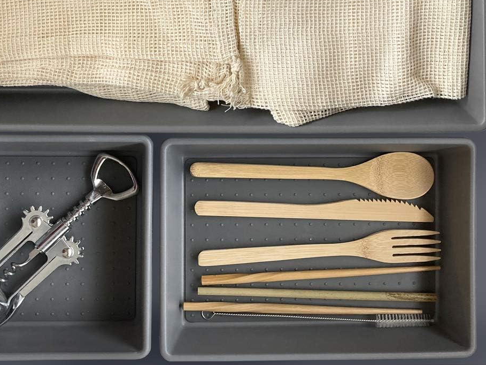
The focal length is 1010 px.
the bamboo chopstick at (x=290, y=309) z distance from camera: 83cm
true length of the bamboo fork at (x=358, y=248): 20cm
